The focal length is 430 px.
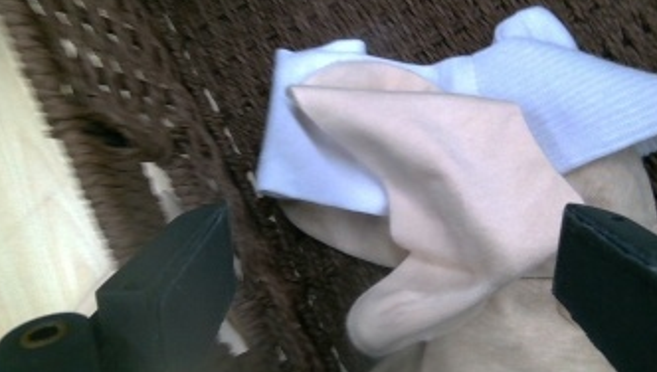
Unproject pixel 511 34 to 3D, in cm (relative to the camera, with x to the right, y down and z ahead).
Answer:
(8.7, -7.2, 20.1)

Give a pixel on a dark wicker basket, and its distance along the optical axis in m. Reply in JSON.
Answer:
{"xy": [135, 82], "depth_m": 0.172}

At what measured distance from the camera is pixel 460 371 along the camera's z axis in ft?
0.562

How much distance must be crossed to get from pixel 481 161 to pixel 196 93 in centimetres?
15.8

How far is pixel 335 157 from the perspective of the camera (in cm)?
19.6

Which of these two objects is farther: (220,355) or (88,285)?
(88,285)

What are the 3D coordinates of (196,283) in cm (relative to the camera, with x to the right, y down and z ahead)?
(-2.4, 1.8, 8.0)

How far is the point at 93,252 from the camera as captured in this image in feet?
0.799

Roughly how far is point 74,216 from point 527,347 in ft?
0.799

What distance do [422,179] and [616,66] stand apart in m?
0.093

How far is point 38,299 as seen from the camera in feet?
0.807

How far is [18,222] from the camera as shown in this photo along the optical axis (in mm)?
255

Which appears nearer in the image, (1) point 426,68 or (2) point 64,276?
(1) point 426,68

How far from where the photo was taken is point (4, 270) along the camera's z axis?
9.93 inches

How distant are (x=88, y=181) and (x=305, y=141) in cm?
9.7

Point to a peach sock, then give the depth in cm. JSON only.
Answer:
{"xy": [452, 190], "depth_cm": 15.0}

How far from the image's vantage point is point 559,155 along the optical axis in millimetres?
171

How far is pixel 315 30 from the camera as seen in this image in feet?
0.767

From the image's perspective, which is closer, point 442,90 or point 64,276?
point 442,90

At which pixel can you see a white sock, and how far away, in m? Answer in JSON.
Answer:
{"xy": [570, 101], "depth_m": 0.171}
